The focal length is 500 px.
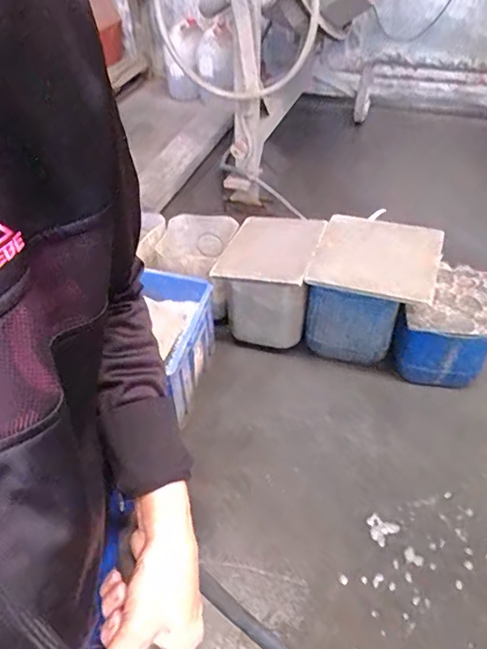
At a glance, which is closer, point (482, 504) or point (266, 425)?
point (482, 504)

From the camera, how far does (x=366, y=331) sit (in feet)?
5.224

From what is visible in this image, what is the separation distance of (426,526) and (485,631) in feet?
0.828

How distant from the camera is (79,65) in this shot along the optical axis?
204 mm

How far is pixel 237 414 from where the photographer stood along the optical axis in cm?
158.6

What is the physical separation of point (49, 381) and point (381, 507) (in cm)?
132.8

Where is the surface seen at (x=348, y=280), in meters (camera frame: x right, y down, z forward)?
(0.305, -0.129, 1.451)

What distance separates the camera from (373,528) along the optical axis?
4.321 feet

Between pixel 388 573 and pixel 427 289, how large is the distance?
0.744 m

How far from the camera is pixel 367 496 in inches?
54.68

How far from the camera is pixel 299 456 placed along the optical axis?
149.5cm

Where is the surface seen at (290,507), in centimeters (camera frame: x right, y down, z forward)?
(12.9, 50.7, 137.5)

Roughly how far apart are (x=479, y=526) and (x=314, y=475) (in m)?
0.449

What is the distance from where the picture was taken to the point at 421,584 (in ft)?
4.008

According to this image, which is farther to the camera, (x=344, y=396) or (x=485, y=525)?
(x=344, y=396)

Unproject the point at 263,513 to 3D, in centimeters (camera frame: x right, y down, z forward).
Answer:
(5.6, 51.8, 136.5)

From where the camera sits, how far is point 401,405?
1589mm

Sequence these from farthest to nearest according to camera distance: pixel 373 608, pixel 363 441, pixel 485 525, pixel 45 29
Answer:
pixel 363 441 → pixel 485 525 → pixel 373 608 → pixel 45 29

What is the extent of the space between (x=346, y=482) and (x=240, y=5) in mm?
1632

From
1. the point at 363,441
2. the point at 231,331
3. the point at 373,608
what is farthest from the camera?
the point at 231,331

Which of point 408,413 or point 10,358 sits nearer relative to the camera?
point 10,358

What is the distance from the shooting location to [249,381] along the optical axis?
1.685 m

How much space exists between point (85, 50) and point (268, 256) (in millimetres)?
1433
